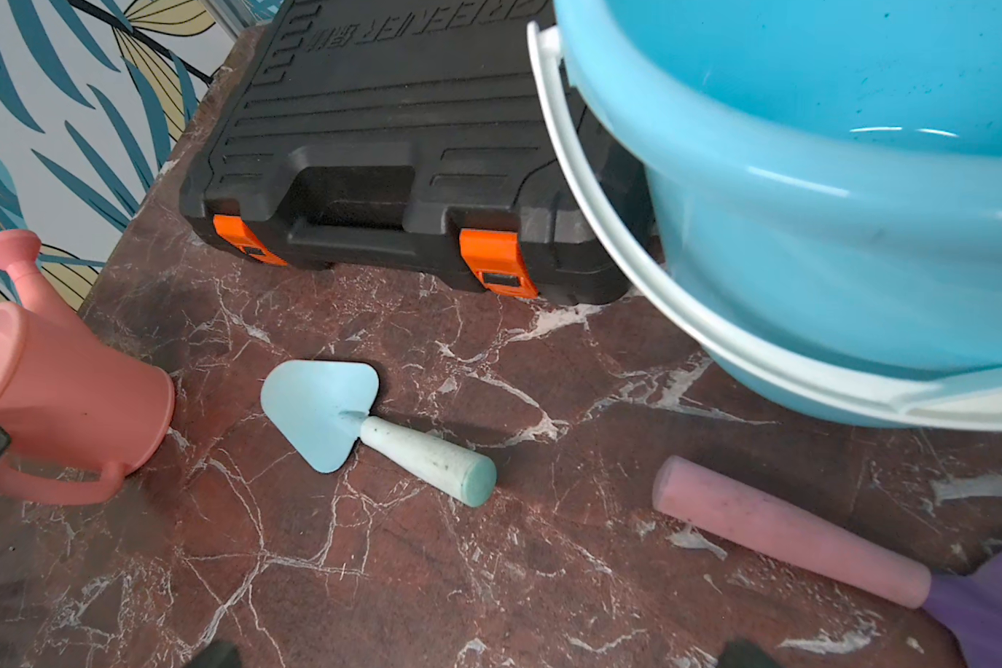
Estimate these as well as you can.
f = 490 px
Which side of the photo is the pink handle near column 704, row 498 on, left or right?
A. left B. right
B. right
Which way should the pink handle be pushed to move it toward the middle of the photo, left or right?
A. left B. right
A. left
